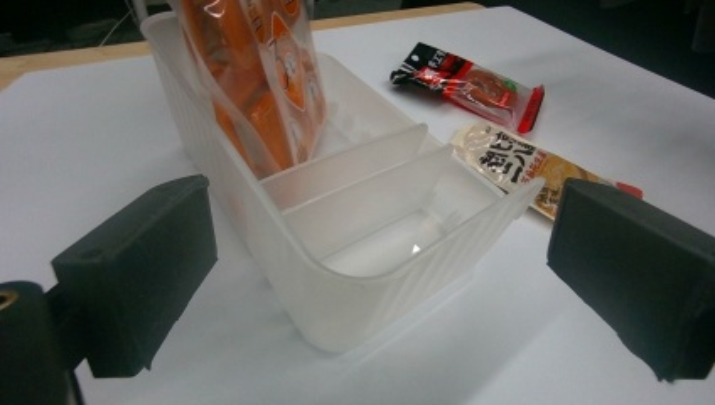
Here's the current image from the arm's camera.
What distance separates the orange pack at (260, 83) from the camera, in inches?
7.3 inches.
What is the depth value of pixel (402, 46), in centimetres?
47.8 centimetres.
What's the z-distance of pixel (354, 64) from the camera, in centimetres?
42.4 centimetres.
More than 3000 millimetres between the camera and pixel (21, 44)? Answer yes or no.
No.
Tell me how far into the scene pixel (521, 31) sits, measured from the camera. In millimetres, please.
581 millimetres.
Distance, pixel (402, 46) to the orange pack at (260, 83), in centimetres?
34.4 centimetres.
